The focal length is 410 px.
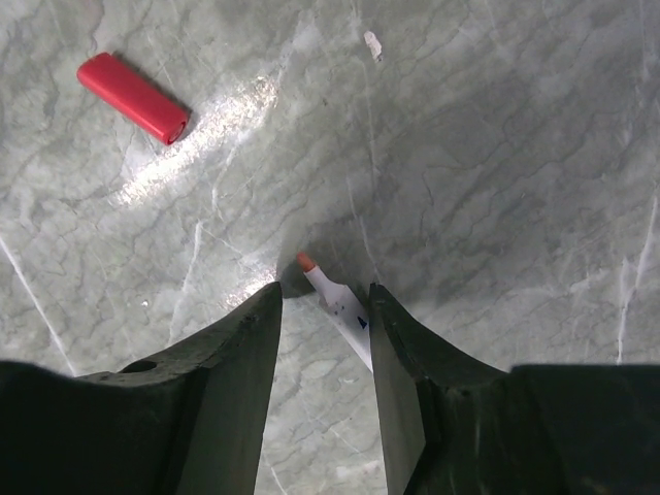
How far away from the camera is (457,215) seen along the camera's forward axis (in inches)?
5.31

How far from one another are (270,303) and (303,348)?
44 millimetres

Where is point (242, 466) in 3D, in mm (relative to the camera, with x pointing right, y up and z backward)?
(-23, -52, -96)

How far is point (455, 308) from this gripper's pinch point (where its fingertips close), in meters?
0.049

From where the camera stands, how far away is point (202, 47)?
121mm

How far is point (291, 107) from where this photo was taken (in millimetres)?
126

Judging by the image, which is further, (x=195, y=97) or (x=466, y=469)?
(x=195, y=97)

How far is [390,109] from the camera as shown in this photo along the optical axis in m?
0.123

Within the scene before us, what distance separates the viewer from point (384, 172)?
131 millimetres

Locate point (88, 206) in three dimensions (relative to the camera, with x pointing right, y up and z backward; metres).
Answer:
(-0.092, 0.014, -0.147)

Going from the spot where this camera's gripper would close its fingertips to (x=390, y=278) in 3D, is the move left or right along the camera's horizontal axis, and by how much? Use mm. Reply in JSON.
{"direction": "right", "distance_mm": 24}

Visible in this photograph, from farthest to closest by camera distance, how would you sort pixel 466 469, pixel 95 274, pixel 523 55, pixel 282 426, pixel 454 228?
pixel 282 426 → pixel 95 274 → pixel 454 228 → pixel 523 55 → pixel 466 469

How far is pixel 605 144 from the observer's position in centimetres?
12.1

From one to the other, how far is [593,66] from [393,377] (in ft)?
0.336

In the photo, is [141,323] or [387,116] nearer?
[387,116]

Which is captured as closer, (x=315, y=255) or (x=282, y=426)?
(x=315, y=255)

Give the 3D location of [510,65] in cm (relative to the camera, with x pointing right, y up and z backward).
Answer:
(4.9, 5.1, -11.5)

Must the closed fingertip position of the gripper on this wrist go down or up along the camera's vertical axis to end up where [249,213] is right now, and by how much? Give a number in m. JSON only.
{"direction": "up", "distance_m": 0.030}

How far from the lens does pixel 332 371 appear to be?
168 mm

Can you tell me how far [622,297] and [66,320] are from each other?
0.219 meters

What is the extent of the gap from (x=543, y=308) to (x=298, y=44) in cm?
12.2

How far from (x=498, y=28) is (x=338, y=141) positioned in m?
0.055

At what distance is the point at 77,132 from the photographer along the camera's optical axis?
13.6cm

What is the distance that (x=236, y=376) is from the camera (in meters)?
0.089

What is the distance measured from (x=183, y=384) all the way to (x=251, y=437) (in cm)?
5.1

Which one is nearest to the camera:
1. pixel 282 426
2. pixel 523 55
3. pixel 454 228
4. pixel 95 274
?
pixel 523 55

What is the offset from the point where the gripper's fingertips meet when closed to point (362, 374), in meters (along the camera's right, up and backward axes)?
(0.015, -0.035, -0.018)
